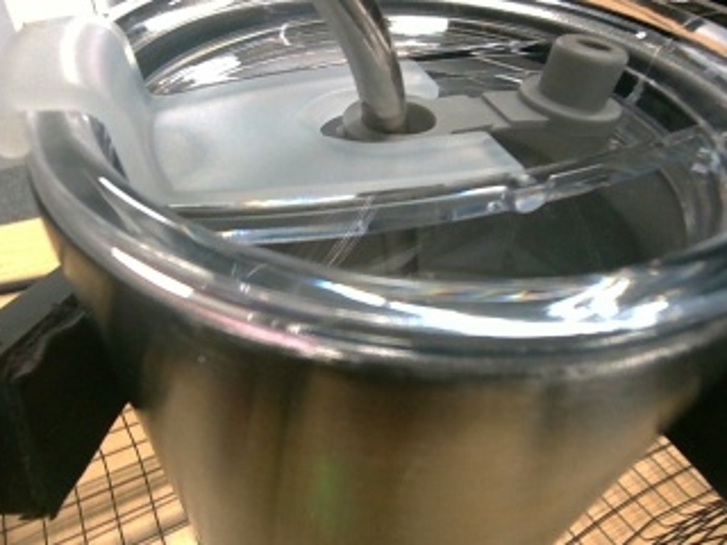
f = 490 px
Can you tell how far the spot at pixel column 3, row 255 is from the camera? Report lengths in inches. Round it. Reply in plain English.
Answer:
Maybe 11 inches.
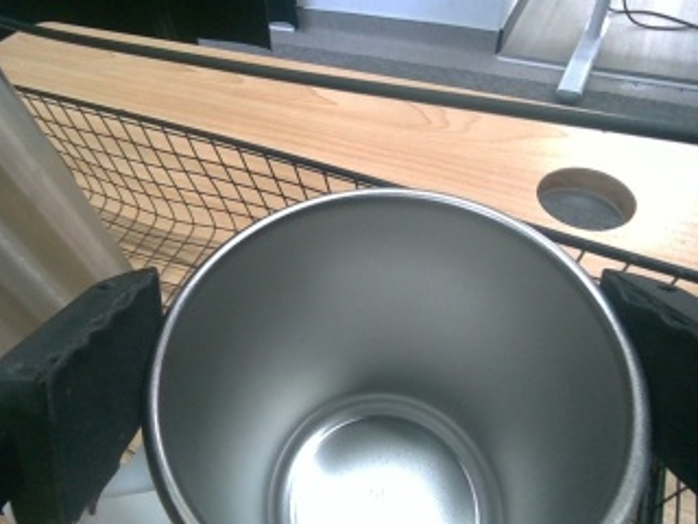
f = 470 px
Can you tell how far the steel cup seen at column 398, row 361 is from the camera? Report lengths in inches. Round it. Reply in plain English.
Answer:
Maybe 5 inches.
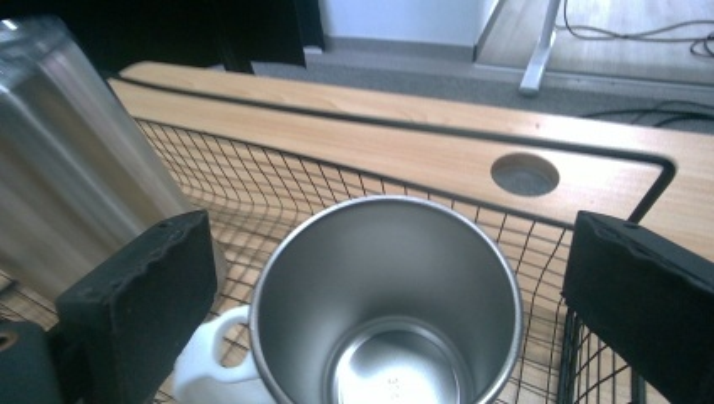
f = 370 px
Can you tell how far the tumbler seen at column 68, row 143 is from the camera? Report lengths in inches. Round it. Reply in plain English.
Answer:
Maybe 6 inches.
